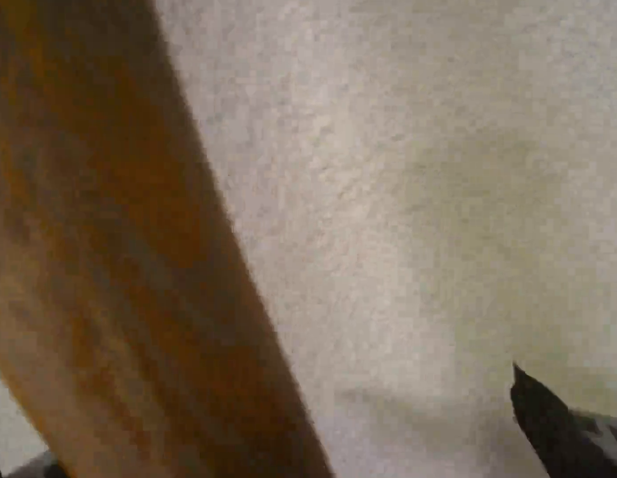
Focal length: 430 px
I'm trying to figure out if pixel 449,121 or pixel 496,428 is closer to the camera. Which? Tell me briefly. I'd say pixel 449,121.
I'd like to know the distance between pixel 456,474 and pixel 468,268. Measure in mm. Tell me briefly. 97 mm
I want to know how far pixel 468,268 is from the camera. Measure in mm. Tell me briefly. About 125 mm.
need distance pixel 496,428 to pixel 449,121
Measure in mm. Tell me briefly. I get 116 mm.
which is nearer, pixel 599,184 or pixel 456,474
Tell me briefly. Pixel 599,184 is closer.
